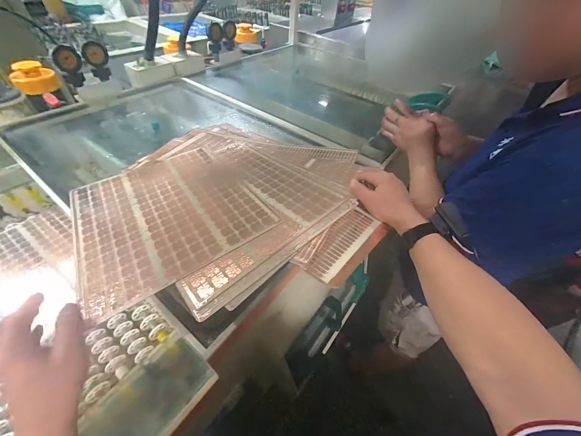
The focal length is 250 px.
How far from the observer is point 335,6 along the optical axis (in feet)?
5.552

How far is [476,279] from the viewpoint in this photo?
1.039 feet

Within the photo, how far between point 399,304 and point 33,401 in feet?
2.701

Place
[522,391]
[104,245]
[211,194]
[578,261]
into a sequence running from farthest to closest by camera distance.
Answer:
[578,261] → [211,194] → [104,245] → [522,391]

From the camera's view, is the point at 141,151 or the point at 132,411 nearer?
the point at 132,411

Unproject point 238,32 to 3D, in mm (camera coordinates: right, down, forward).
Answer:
(-307, -1102, 1462)

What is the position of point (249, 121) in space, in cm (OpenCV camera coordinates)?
(-13.9, -32.9, 83.8)

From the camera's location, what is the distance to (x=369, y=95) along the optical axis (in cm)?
134.0

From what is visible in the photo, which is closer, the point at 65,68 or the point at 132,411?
the point at 132,411

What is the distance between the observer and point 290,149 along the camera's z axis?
2.185 ft

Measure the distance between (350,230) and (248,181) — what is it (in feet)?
0.831

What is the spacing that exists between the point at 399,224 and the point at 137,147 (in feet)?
2.555

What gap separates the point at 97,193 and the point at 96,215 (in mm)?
80

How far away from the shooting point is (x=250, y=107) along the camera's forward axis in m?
0.922

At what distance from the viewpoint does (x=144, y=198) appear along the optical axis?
535mm

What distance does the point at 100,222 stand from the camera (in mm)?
488

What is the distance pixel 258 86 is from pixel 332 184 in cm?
92.7

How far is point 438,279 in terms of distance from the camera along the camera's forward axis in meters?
0.338

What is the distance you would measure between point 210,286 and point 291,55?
155.0cm

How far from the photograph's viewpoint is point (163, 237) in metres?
0.444

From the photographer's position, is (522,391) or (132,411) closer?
(522,391)

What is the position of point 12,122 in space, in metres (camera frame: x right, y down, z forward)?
(-0.848, -0.293, 0.751)

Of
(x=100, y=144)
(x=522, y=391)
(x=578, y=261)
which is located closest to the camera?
(x=522, y=391)
